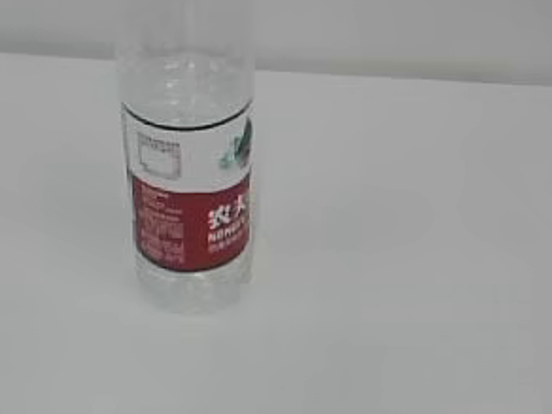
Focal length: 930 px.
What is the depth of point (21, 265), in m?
0.523
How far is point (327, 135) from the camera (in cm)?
60.7
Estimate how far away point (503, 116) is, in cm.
62.4
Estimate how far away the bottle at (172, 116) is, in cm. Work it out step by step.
Real size ≈ 5.7 cm
Edge pixels: (123, 116), (250, 116)
Size in pixels = 250 - 123 = 127 px
Depth = focal length · real size / size in pixels = 930 · 5.7 / 127 = 41.7 cm
